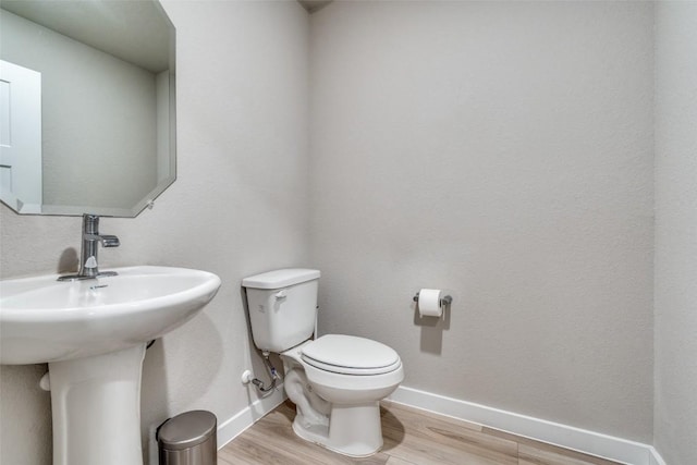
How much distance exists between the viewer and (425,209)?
5.73ft

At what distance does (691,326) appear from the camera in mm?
1067

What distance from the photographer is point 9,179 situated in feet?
2.91

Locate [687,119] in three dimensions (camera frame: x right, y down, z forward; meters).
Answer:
(1.11, -0.37, 1.09)

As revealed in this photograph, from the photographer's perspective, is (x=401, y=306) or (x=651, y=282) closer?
(x=651, y=282)

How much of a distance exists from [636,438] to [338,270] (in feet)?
5.00

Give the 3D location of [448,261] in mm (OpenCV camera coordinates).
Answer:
(508, 150, 1694)

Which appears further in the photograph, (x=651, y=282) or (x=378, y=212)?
(x=378, y=212)

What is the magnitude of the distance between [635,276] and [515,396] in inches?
29.1

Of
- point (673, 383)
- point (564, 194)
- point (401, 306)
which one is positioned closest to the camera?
point (673, 383)

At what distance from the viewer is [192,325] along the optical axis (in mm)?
1337

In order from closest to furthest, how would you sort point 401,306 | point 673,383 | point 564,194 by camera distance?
point 673,383, point 564,194, point 401,306

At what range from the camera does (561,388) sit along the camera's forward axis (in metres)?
1.48

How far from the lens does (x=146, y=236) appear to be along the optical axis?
1.18 m

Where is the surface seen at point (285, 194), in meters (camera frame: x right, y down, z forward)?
(-0.35, -0.21, 1.87)

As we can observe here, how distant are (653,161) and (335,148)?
1.47 m

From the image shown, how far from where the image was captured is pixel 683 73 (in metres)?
1.12

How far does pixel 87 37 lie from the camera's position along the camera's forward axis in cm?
107

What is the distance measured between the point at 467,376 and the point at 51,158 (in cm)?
187

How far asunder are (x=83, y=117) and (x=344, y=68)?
4.46ft

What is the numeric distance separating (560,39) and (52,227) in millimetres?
2023

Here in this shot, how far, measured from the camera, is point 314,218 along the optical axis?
6.75 feet

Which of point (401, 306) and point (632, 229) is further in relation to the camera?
point (401, 306)
